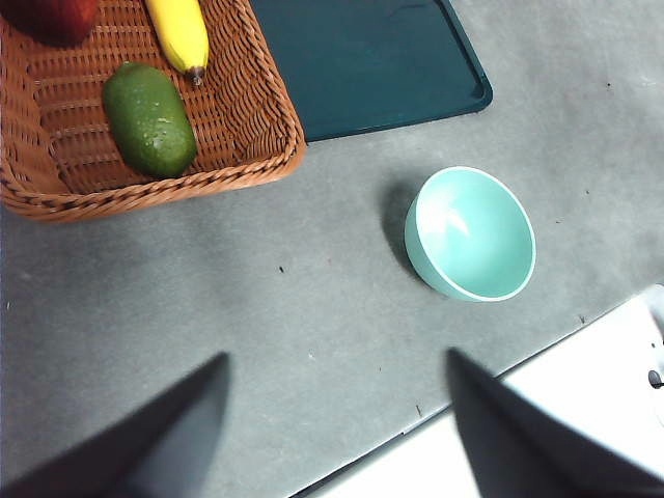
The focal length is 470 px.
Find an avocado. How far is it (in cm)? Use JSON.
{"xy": [148, 120], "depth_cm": 30.4}
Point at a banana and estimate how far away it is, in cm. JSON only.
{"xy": [177, 30], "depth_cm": 35.3}
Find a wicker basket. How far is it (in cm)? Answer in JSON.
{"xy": [157, 193], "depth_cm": 29.5}
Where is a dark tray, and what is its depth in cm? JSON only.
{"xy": [363, 62], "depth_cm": 47.7}
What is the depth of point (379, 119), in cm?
46.0
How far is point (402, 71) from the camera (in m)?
0.49
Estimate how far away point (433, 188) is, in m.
0.42
